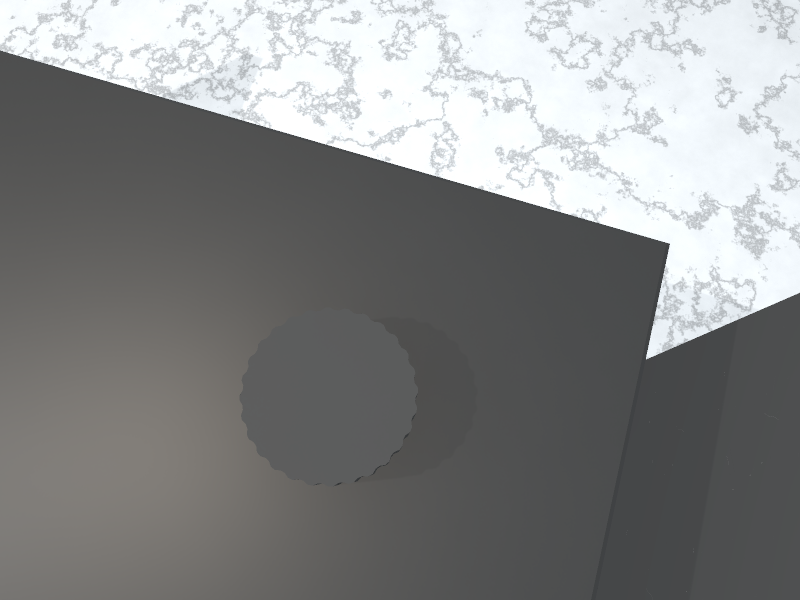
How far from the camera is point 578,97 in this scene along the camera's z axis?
1.130m

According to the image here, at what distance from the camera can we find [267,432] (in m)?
0.192

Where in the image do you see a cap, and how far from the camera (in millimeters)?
(329,397), 195 millimeters

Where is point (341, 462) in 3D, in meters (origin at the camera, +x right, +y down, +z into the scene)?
(-0.017, 0.048, 0.190)

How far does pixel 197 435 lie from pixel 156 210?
0.084 meters

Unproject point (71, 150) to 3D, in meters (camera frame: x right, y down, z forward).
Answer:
(-0.125, -0.057, 0.242)

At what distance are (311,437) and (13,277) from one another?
0.420ft

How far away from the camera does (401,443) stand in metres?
0.191

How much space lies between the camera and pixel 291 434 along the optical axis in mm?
192

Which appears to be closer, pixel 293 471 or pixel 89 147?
pixel 293 471

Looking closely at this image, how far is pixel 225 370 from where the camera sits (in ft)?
0.725

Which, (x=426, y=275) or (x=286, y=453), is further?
(x=426, y=275)

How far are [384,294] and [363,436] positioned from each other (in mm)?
57

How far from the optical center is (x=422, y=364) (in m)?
0.223

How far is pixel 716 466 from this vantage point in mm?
291

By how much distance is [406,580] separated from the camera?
8.05 inches

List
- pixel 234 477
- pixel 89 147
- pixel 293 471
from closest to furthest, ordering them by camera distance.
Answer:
1. pixel 293 471
2. pixel 234 477
3. pixel 89 147
